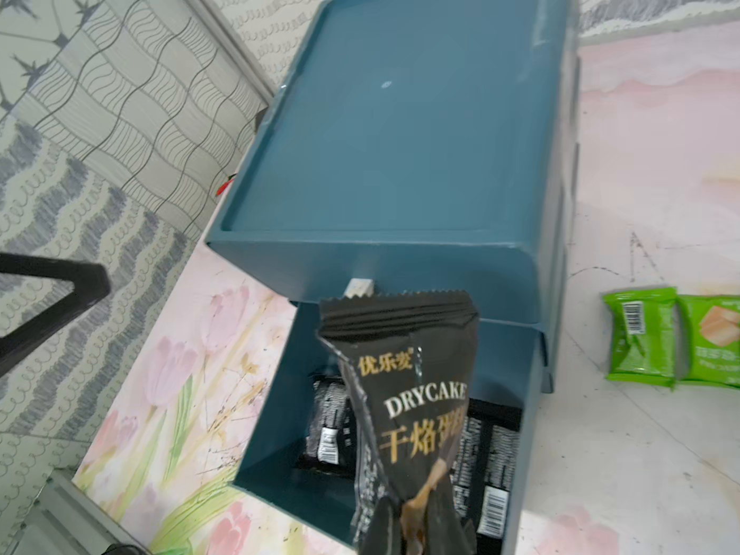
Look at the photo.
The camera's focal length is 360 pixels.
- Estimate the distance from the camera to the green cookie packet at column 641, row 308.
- Depth: 0.298 metres.
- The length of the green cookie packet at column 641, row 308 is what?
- It measures roughly 0.076 metres.
